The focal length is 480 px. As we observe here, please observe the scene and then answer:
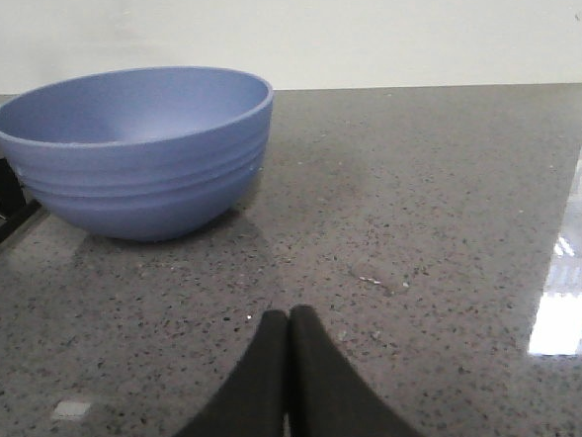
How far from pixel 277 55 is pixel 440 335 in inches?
16.31

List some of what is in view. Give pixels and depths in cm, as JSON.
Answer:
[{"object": "bowl", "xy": [135, 148], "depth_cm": 20.9}]

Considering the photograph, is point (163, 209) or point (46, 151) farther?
point (163, 209)

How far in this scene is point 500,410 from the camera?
0.173 meters

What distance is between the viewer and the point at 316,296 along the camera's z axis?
23.0cm

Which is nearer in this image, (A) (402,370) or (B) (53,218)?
(A) (402,370)

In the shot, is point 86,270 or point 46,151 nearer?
point 46,151

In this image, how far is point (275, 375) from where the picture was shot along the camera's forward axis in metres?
0.083

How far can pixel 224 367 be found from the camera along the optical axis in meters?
0.195

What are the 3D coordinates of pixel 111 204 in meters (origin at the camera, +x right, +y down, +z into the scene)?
(-0.084, -0.007, 0.226)

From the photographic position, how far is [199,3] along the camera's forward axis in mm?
518

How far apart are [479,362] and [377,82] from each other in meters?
0.417

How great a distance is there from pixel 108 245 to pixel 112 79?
0.395 ft

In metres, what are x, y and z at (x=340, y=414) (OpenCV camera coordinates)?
(0.007, 0.029, 0.072)

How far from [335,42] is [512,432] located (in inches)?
17.78

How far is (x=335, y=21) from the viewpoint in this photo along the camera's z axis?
1.703ft

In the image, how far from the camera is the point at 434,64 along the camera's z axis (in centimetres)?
53.7

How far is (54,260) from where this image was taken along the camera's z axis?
0.267 m
